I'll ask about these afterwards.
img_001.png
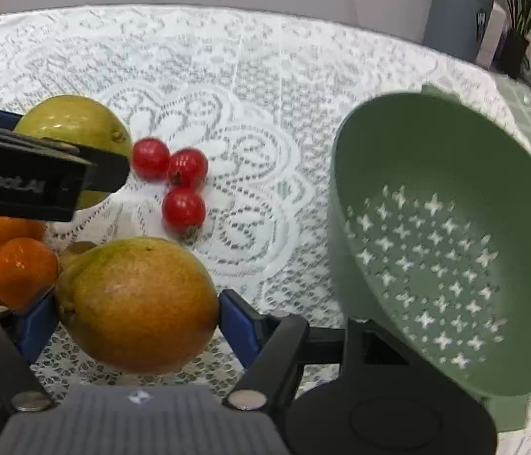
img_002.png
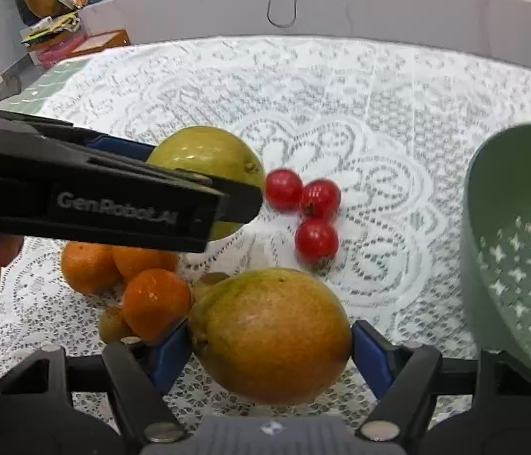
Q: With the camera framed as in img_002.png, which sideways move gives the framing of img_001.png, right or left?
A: right
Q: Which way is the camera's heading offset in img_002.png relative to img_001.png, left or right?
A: left
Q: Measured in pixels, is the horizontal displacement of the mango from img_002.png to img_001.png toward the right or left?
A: left
